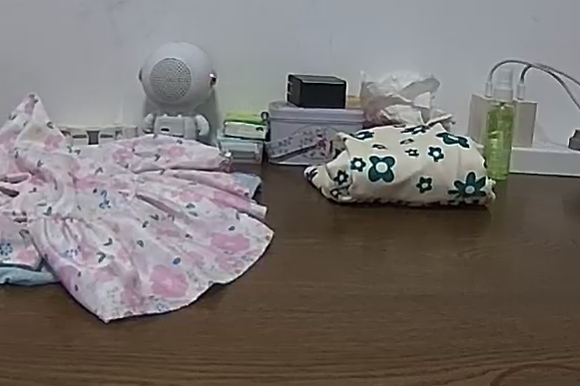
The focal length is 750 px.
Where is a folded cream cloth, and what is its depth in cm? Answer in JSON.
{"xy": [403, 169], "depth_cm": 65.7}
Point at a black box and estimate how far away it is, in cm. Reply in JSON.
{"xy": [314, 91], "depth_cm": 82.7}
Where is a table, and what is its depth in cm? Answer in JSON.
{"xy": [314, 363], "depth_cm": 38.4}
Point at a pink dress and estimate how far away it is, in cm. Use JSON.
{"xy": [55, 220], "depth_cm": 47.5}
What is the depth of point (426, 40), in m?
0.876
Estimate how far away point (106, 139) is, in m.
0.825
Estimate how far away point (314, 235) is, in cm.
58.6
